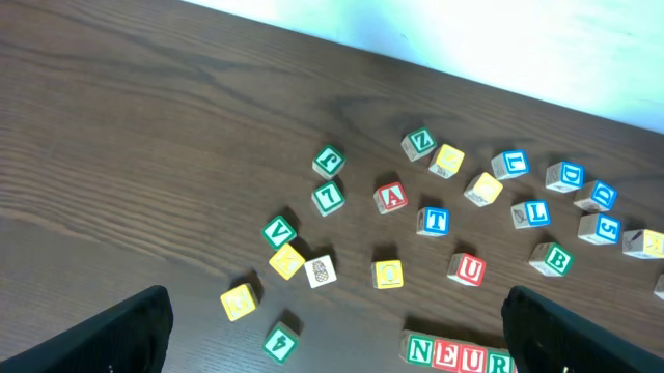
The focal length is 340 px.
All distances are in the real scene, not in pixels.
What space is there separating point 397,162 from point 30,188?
0.460 m

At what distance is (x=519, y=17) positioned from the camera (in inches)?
14.82

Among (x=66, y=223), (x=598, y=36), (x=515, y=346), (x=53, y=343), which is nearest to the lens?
(x=53, y=343)

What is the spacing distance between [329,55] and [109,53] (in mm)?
304

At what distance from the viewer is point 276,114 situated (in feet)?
1.498

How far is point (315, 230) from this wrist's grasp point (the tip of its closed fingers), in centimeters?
32.9

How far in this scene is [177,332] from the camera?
15.05 inches

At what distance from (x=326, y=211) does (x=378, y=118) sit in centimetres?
15.7

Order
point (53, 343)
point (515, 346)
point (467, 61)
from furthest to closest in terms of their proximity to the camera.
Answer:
point (467, 61) → point (515, 346) → point (53, 343)

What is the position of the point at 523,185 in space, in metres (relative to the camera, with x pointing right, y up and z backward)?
(0.258, 0.001, -0.459)

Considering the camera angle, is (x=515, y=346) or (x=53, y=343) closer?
(x=53, y=343)

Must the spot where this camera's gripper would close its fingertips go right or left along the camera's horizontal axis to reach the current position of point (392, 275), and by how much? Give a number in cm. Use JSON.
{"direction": "right", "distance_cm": 6.8}

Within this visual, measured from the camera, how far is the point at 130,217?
0.409m

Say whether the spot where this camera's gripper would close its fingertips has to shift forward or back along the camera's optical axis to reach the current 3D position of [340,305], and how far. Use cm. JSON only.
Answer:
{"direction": "forward", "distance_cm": 30.8}

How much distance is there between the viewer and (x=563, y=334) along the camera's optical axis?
0.071 metres

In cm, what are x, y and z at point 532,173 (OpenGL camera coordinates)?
(27.5, 1.8, -46.4)

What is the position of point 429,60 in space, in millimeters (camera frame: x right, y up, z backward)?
(135, 181, -481)

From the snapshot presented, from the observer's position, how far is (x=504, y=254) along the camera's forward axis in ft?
1.423

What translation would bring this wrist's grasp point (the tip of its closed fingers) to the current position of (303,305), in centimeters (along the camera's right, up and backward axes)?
(-3.6, -10.7, -30.5)

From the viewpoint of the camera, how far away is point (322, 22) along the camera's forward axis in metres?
0.463

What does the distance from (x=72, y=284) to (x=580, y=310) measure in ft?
2.030

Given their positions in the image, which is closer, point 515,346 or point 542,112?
point 515,346

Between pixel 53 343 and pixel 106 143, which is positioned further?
pixel 106 143

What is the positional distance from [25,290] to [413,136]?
491 mm

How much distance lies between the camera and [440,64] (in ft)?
1.586

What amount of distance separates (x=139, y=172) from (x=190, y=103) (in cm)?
11.2

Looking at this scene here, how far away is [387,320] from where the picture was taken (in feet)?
1.323
